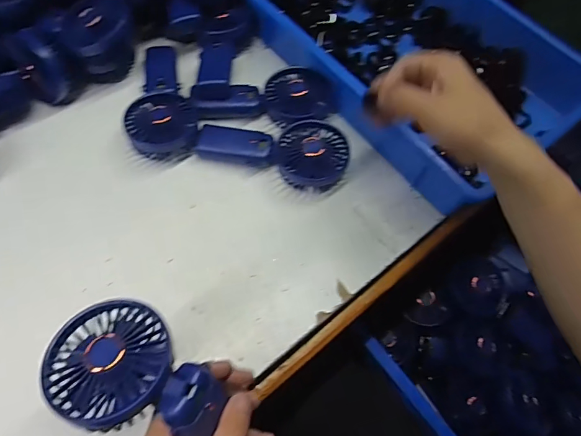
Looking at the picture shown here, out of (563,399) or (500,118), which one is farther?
(563,399)

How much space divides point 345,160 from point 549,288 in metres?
0.24

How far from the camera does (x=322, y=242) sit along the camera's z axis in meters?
0.49

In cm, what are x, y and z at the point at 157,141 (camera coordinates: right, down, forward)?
(-16.0, -9.3, 49.5)

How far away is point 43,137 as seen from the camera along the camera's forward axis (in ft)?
1.70

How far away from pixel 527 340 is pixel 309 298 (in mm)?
413

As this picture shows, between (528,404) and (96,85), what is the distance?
78.1cm

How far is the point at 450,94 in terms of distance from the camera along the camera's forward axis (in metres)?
0.35

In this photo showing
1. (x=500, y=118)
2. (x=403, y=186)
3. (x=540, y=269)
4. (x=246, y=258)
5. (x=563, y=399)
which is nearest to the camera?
(x=500, y=118)

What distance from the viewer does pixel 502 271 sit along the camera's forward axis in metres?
0.68

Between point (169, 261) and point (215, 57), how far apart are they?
272 mm

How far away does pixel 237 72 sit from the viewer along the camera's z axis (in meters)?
0.60

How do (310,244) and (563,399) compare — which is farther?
(563,399)

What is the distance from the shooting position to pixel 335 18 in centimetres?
63.5

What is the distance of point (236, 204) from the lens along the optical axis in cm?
49.3

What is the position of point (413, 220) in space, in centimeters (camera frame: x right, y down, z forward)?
(14.4, 0.2, 50.1)

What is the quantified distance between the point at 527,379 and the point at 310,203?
445mm

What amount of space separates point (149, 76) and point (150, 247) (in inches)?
9.23

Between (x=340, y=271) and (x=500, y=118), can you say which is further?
(x=340, y=271)

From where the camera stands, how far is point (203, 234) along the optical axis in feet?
1.56

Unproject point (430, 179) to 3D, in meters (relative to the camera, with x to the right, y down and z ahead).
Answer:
(0.159, -0.044, 0.484)

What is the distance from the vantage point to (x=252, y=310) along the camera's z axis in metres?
0.45

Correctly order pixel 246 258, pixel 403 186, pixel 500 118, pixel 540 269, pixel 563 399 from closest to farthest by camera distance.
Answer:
pixel 500 118, pixel 540 269, pixel 246 258, pixel 403 186, pixel 563 399
